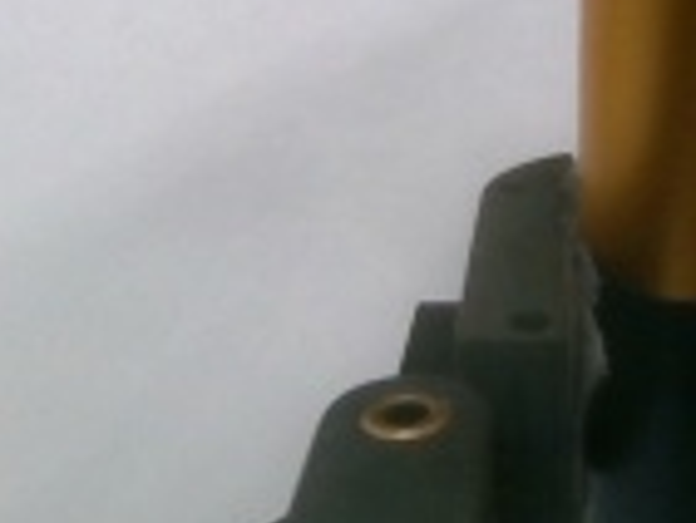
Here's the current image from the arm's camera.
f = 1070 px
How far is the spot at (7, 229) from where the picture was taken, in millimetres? 292 mm.
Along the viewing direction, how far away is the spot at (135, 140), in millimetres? 323 mm.
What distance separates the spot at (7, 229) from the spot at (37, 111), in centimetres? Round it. 5 cm.
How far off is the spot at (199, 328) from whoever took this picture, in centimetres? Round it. 27 cm.
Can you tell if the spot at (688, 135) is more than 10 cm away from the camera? No.
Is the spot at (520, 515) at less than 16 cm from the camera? Yes.
